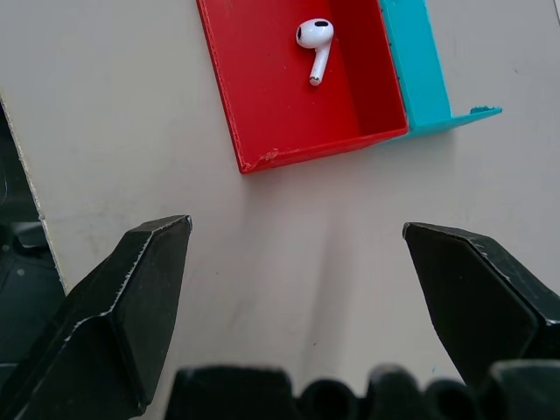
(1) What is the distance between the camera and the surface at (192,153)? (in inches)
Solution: 5.7 inches
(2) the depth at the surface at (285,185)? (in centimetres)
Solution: 16.0 centimetres
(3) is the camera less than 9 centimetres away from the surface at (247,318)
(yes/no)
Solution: no
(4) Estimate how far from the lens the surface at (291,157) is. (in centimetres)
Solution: 13.4 centimetres
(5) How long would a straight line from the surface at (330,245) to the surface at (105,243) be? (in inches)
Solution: 3.8 inches
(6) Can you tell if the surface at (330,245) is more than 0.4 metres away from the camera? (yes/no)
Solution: no
